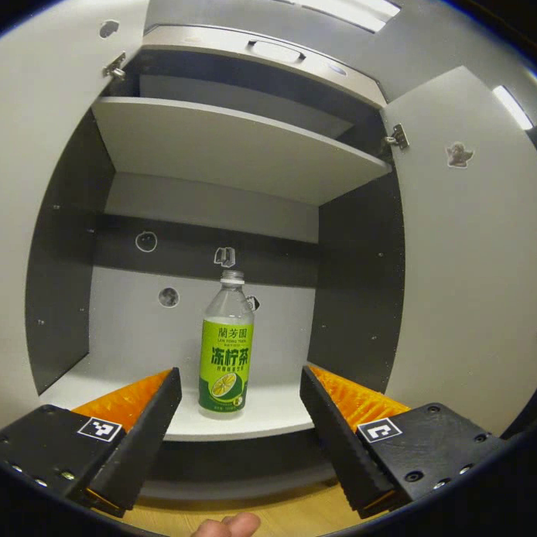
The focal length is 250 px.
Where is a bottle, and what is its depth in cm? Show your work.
Pixel: (229, 317)
Edges: (202, 340), (251, 343)
Size in the image = √((251 − 202)² + (343 − 340)²) = 49 px
Actual size ≈ 5.2 cm
Distance = focal length × actual size ÷ size in the image = 250 × 5.2 ÷ 49 = 26.5 cm
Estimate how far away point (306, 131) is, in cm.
29.9
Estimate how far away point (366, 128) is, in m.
0.377
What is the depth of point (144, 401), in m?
0.101
